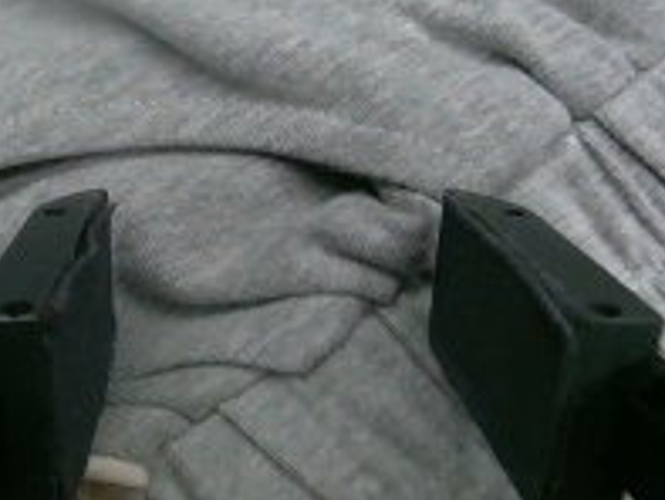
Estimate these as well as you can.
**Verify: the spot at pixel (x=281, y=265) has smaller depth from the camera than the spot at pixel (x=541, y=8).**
Yep

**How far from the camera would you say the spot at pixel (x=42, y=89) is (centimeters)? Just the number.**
10.3

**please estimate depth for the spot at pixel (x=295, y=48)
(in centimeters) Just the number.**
11.2

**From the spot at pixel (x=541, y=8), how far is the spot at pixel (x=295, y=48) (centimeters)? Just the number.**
4.9

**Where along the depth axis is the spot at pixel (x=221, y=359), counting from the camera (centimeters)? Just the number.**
9.2

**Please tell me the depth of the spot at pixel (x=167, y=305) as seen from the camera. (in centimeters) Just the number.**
9.5

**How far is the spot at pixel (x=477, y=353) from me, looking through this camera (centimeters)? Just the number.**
8.8

